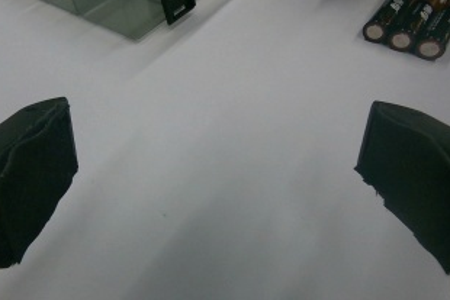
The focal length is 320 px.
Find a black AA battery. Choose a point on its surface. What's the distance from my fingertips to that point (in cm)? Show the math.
Where the fingertips would meet: at (223, 144), depth ≈ 11.2 cm
Black AA battery: at (411, 23), depth ≈ 17.7 cm
Forward = object depth − fingertip depth = 17.7 − 11.2 = 6.5 cm
Right of the fingertips ≈ 11.3 cm
Down from the fingertips ≈ -6.4 cm
Straight-line distance = √(forward² + right² + down²) = √(6.5² + 11.3² + (-6.4)²) = 14.5 cm
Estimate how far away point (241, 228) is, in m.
0.124
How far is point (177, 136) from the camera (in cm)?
15.8
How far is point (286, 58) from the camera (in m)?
0.188
